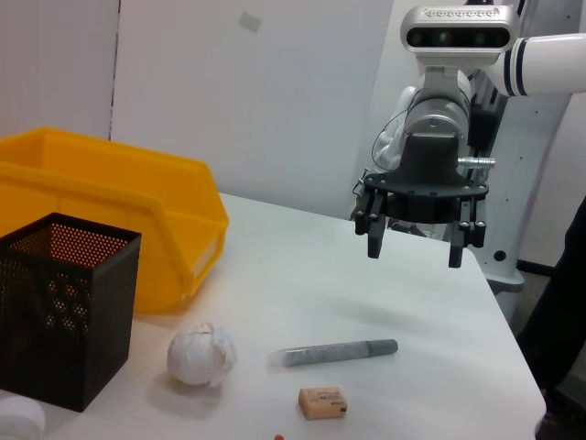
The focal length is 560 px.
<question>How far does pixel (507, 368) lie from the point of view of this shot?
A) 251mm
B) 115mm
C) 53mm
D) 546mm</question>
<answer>D</answer>
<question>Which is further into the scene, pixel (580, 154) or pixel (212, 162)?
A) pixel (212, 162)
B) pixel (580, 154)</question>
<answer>B</answer>
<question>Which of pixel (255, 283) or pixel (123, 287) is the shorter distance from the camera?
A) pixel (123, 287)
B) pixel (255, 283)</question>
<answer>A</answer>
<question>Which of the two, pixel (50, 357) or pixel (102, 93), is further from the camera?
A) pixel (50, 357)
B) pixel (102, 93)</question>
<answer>B</answer>
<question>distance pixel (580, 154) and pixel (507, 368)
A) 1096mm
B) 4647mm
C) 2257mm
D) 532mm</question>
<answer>C</answer>
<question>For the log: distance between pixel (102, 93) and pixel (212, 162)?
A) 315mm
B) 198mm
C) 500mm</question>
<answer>B</answer>
